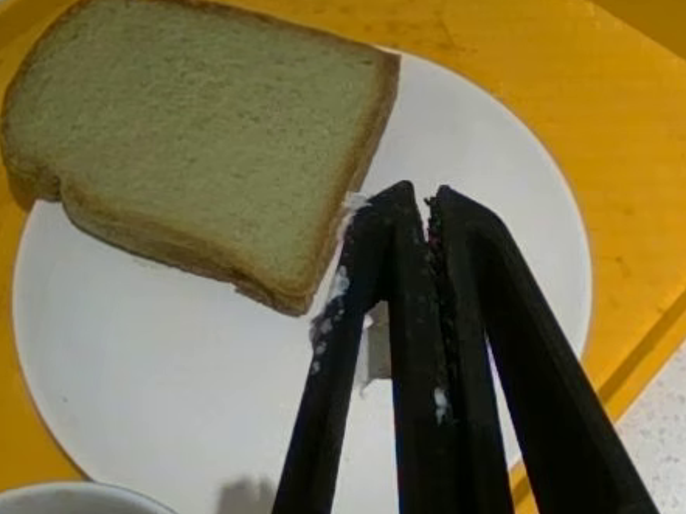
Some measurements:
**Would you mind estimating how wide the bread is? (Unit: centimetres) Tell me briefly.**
Just about 13.2 cm.

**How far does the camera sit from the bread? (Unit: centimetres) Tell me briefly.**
It's roughly 37.8 cm from the lens.

